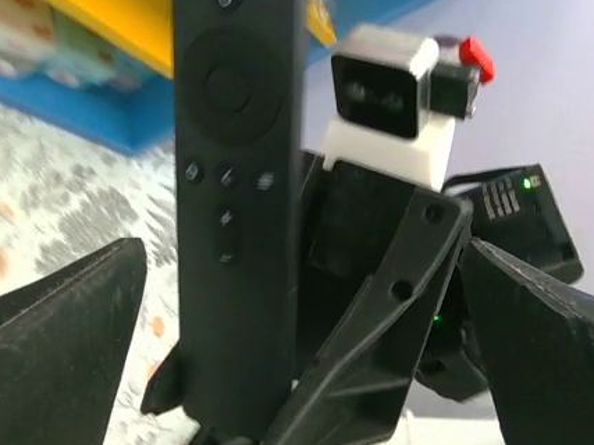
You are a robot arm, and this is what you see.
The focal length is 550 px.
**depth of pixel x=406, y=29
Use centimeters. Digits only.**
63.1

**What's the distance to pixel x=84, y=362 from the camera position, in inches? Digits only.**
4.5

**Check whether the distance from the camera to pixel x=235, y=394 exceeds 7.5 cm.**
Yes.

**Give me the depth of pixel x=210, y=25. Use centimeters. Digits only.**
14.4

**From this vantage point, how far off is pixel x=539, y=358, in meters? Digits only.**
0.102

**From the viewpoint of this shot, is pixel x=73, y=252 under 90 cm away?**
Yes.

